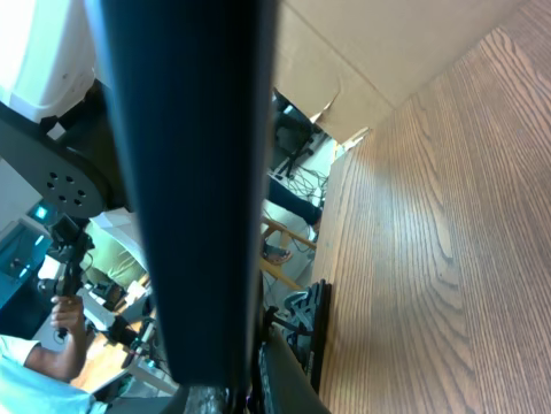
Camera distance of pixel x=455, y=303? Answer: 0.394 m
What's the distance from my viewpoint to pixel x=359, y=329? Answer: 0.482 m
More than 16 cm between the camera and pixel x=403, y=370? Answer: yes
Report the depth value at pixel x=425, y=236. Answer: 0.493 m
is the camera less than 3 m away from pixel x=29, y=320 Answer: no
